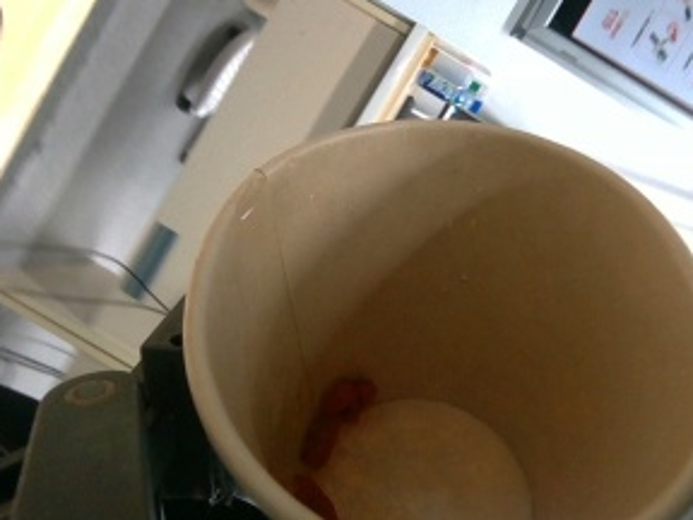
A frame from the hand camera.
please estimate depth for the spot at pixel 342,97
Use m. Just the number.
1.41
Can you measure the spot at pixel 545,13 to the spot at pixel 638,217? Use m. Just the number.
1.47
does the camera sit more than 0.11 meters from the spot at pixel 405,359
Yes.
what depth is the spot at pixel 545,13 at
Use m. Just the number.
1.32
